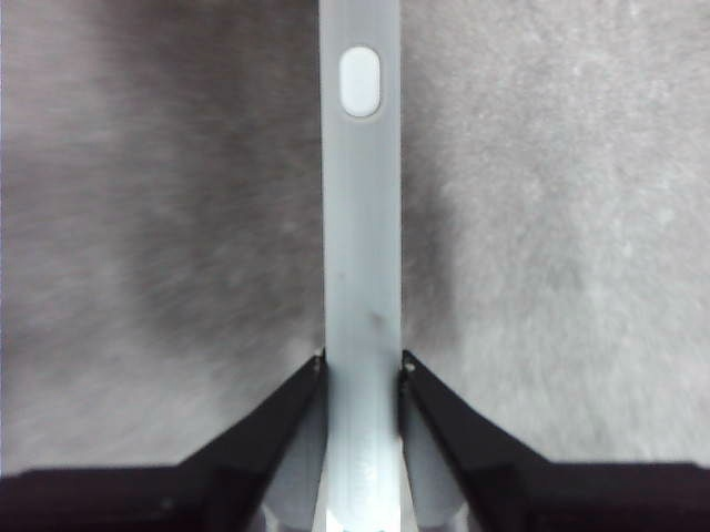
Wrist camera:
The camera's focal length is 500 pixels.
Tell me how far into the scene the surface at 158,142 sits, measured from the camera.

15.1 centimetres

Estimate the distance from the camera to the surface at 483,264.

16.8 centimetres

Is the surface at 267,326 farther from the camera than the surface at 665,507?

Yes

